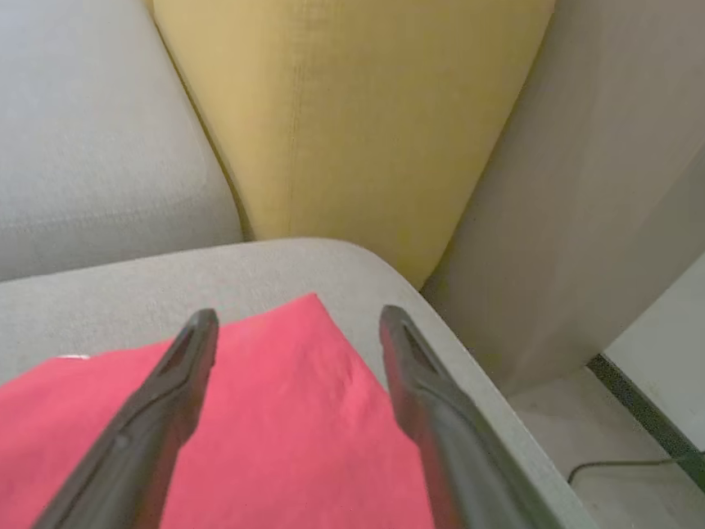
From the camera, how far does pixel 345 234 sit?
0.52 meters

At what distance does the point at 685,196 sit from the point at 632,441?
451mm

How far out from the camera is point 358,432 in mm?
191

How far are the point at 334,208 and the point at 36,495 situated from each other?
39.5cm

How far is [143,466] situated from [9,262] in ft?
1.42

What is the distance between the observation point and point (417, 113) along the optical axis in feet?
1.46

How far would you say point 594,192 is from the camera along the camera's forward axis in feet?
1.61

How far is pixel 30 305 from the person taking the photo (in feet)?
0.85

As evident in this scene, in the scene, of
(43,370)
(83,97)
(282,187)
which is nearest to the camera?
(43,370)

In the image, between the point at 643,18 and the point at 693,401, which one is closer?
the point at 643,18

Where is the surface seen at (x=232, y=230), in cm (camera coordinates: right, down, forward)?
(-15.4, -4.4, 50.2)

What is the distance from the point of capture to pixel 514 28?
0.43m

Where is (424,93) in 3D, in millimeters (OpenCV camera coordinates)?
(70, -172, 430)

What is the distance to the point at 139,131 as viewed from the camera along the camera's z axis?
0.49 meters

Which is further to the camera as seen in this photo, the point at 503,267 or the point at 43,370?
the point at 503,267

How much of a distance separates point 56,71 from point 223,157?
0.29 meters

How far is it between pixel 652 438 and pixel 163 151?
88.4cm

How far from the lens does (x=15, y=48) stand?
59.3 cm

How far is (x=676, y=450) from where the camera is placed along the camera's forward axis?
691 mm

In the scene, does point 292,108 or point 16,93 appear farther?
point 16,93

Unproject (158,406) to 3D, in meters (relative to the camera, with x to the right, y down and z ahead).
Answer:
(-0.037, 0.027, 0.071)

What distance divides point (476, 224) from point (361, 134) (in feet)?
0.89

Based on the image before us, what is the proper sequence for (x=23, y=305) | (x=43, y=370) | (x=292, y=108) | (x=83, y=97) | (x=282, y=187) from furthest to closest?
(x=83, y=97) → (x=282, y=187) → (x=292, y=108) → (x=23, y=305) → (x=43, y=370)
